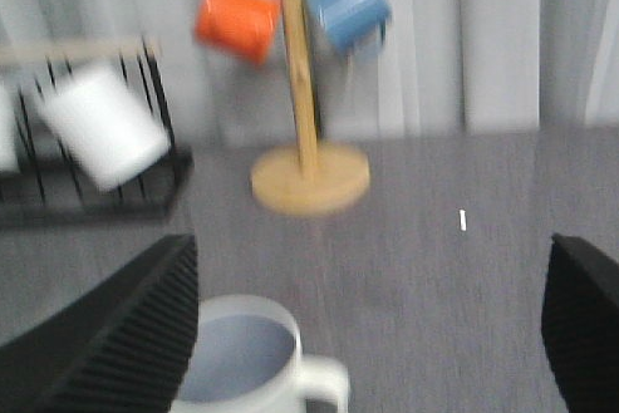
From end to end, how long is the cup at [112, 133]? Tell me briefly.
Best guess, 11.0 cm.
